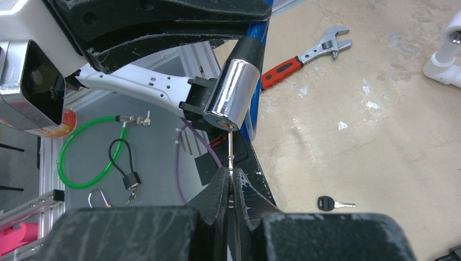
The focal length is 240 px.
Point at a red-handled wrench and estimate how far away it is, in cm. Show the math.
Position in the image: (327, 46)
Edges: (266, 90), (348, 31)
Apparent size = √((348 − 266)² + (90 − 31)²) = 101 px
Real size ≈ 22.4 cm
Depth = focal length × real size ÷ apparent size = 240 × 22.4 ÷ 101 = 53.2 cm
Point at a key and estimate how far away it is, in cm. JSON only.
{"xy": [327, 204], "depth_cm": 41.8}
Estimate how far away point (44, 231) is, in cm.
59.2
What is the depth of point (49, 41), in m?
0.14
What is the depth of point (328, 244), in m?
0.03
